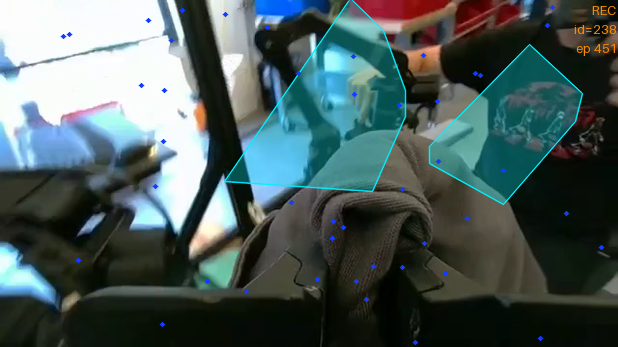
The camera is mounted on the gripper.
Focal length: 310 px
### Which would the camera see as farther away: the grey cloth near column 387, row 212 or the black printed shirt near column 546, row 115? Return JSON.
{"result": "black printed shirt"}

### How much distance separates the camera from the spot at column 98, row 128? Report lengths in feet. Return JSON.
{"result_ft": 3.4}

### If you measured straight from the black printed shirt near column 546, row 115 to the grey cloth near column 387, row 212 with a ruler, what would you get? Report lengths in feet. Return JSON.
{"result_ft": 2.5}

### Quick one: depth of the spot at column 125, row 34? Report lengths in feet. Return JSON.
{"result_ft": 7.8}

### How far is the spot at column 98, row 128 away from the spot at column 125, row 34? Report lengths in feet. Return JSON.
{"result_ft": 5.8}

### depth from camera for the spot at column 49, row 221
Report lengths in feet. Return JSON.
{"result_ft": 0.9}

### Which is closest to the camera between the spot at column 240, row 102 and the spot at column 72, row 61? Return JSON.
{"result": "spot at column 72, row 61"}

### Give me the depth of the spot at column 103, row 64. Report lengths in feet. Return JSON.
{"result_ft": 7.7}

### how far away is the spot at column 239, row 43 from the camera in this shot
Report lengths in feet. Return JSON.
{"result_ft": 10.0}

